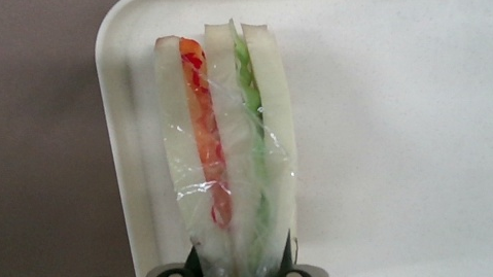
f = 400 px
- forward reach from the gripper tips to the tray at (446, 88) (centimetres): 5
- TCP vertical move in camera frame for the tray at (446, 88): up
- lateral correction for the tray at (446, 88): right
